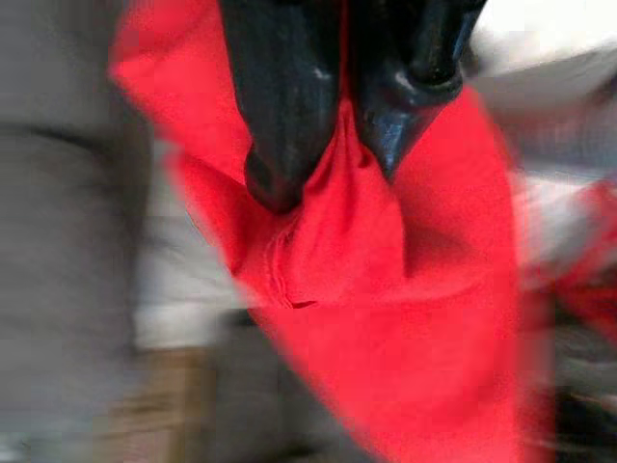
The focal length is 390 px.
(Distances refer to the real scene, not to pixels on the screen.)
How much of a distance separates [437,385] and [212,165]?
0.11 metres

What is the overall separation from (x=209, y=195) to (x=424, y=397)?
10.5 cm

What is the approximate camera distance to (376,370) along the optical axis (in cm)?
13.7

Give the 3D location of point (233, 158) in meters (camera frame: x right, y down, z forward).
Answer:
(-0.019, -0.017, 0.100)

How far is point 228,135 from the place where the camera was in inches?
3.70

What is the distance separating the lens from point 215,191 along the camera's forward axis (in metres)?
0.11

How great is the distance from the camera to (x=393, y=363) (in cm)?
13.4

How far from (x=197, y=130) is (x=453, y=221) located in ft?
0.26

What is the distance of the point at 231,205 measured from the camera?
4.38 inches

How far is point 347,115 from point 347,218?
0.054 feet

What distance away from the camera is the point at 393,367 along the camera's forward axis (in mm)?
135

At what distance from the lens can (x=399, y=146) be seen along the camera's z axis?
0.06 m

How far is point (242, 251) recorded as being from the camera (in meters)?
0.11

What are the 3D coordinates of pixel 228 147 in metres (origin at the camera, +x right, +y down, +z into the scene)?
(-0.020, -0.020, 0.097)

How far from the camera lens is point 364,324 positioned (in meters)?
0.12

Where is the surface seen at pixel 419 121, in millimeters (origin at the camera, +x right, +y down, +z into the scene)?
(17, -16, 60)
